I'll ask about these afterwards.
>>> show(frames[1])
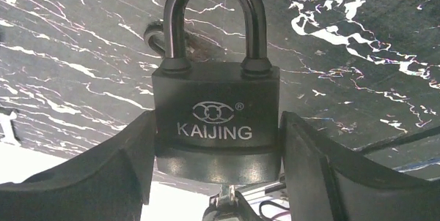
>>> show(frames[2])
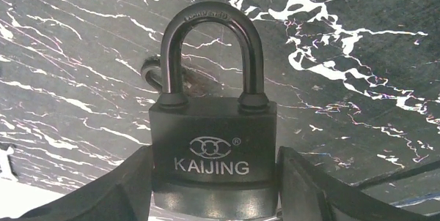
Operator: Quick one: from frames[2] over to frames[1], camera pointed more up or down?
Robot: down
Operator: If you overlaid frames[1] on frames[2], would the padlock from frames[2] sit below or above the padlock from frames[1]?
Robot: below
